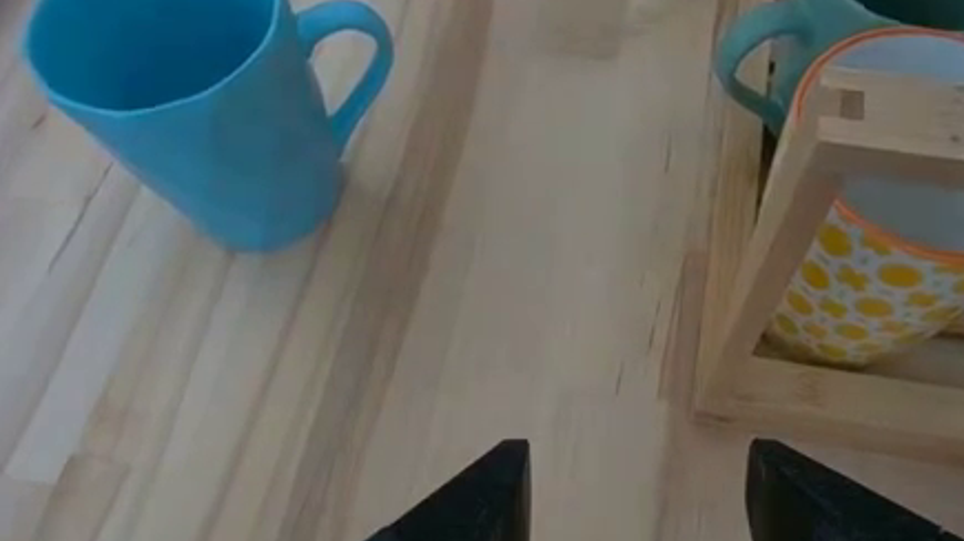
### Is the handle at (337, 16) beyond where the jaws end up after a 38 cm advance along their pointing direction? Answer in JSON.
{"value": false}

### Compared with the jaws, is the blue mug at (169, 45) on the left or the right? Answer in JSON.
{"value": "left"}

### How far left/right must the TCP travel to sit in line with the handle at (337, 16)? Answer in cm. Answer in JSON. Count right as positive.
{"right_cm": -10}

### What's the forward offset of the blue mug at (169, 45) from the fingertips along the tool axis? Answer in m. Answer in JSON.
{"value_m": 0.22}

